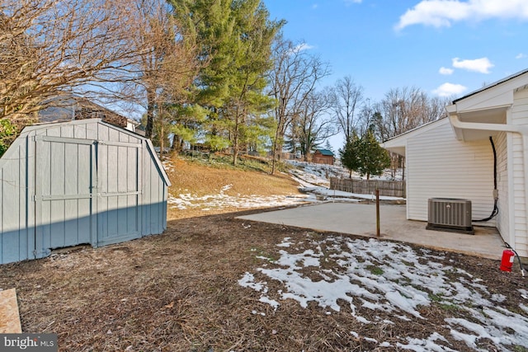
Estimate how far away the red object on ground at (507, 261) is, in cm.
300.8
